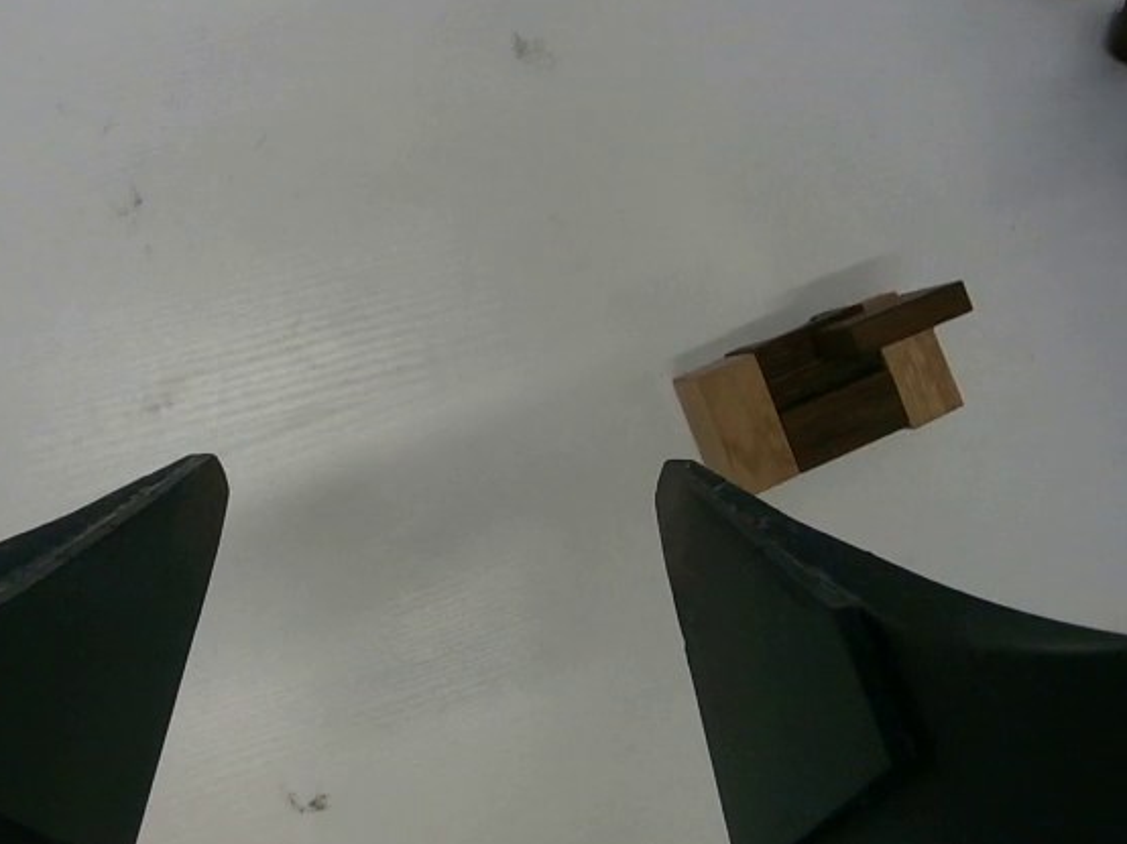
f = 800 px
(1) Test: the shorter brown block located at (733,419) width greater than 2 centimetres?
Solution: yes
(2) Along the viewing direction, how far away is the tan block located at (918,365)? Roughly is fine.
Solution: about 37 centimetres
